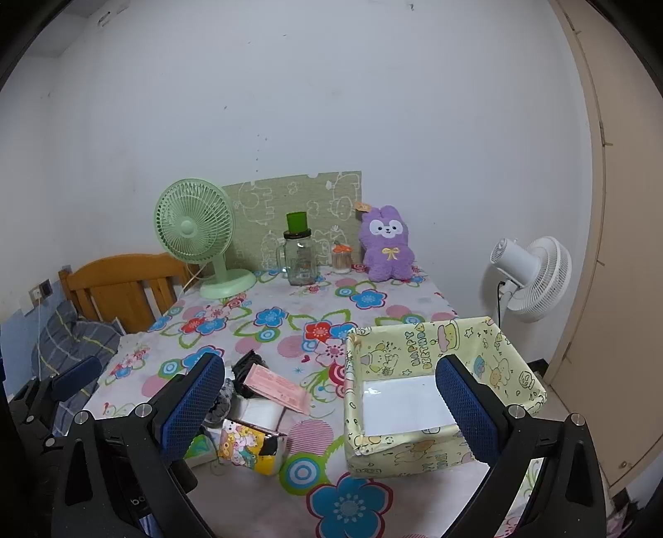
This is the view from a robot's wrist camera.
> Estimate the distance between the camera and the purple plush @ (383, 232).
It's about 25.8 inches away.
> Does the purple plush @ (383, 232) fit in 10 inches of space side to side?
yes
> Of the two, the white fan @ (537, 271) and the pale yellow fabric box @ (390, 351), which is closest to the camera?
the pale yellow fabric box
